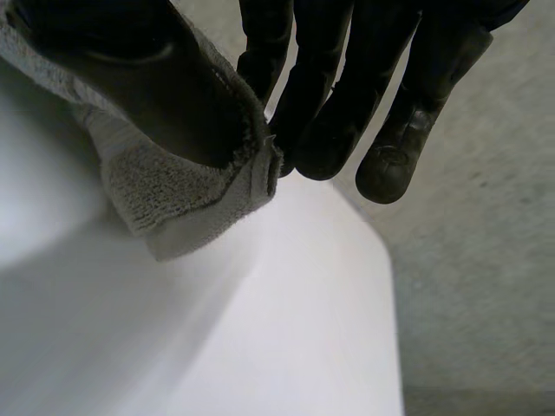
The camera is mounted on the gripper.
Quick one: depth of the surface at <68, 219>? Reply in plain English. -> Approximately 20.7 cm.
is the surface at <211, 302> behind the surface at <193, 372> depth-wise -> Yes.
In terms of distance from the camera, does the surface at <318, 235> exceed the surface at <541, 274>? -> No.
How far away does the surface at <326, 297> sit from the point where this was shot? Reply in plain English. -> The surface at <326, 297> sits about 37.7 cm away.
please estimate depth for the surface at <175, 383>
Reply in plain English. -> The camera is 19.4 cm from the surface at <175, 383>.
